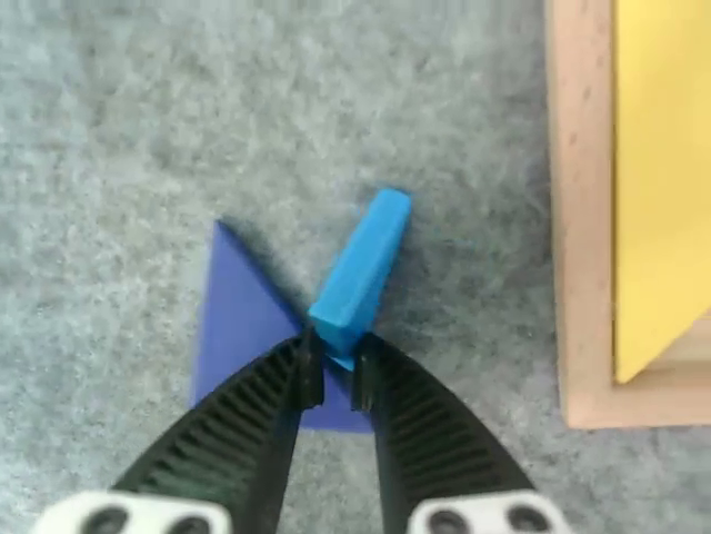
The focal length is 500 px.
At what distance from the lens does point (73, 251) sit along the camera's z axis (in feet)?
0.503

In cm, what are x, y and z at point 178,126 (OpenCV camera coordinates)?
(-4.7, -3.7, 13.7)

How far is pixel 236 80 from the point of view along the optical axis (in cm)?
13.1

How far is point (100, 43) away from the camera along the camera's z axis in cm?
13.5

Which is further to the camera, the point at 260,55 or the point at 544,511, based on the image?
the point at 260,55

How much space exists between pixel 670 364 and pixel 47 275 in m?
0.178

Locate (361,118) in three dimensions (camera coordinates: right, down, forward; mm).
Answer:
(3, -37, 128)

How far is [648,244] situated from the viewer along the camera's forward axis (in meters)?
0.117

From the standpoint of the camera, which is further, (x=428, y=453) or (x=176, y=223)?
(x=176, y=223)

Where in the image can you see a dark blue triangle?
(239, 313)

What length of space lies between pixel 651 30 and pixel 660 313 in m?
0.063

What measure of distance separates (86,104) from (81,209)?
0.030m

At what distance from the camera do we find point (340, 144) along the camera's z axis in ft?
0.429

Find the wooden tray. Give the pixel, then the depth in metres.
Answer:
(578, 223), 0.120 metres

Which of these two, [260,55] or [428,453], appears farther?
[260,55]

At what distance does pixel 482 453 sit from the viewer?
89mm

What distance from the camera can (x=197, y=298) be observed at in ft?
0.490

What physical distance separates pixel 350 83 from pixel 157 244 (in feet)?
0.237

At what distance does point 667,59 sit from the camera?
107 millimetres
